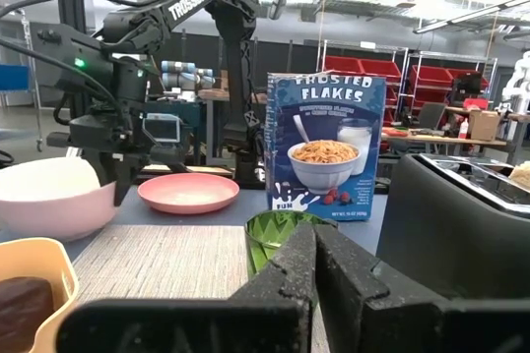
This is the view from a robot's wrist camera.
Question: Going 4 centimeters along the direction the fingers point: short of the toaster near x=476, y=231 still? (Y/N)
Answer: Y

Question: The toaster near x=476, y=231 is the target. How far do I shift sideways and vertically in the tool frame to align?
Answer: right by 11.7 centimeters, down by 4.9 centimeters

